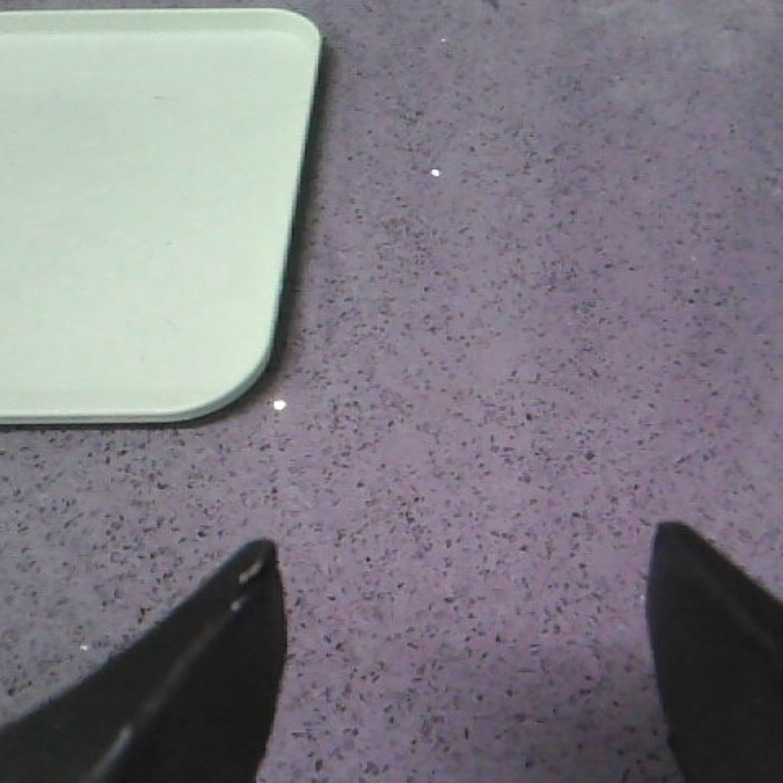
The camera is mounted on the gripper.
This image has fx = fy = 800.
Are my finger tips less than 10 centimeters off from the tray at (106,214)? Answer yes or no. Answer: No
